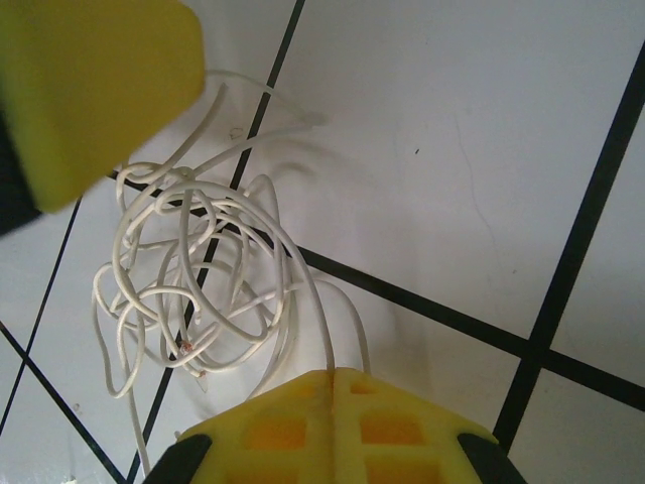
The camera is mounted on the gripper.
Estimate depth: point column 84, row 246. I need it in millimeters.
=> 182
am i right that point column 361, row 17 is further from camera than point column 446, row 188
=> Yes.
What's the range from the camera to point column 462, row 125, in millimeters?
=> 96
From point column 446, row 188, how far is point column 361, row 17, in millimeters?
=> 61
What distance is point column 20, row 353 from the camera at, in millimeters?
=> 197
